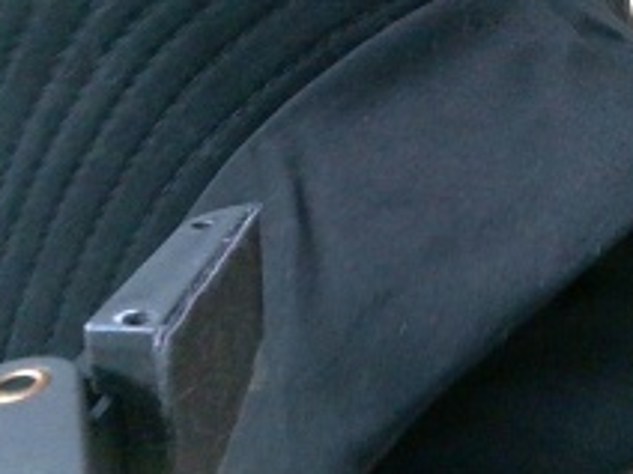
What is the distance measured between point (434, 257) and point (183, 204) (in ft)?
0.201

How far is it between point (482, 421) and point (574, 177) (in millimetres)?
62

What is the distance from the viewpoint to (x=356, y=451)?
5.20 inches

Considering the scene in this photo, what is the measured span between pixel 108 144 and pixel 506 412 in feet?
0.371

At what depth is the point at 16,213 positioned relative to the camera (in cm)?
16.7

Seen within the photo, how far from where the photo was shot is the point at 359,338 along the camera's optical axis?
13.7 centimetres

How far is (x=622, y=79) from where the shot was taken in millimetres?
138

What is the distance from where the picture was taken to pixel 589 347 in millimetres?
153

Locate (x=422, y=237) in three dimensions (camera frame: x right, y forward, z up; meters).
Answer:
(0.023, 0.139, 0.000)

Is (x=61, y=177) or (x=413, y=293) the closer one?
(x=413, y=293)

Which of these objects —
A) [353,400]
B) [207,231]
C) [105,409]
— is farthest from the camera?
[353,400]

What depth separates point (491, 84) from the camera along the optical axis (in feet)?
0.481

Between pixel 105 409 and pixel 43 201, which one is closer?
pixel 105 409

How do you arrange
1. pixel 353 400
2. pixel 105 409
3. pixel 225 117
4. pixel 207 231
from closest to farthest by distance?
pixel 105 409, pixel 207 231, pixel 353 400, pixel 225 117

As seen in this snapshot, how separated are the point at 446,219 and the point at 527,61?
0.044m

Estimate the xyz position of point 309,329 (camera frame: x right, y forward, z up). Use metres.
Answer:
(-0.001, 0.140, -0.019)

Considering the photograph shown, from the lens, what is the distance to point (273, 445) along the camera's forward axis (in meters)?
0.139

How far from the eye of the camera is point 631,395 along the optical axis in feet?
0.494

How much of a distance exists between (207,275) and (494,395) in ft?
0.317

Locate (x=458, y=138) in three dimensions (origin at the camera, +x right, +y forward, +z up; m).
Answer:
(0.033, 0.145, 0.022)

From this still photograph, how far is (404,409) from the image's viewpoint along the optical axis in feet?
0.424

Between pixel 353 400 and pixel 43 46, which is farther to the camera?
pixel 43 46

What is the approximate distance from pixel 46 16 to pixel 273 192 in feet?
0.213
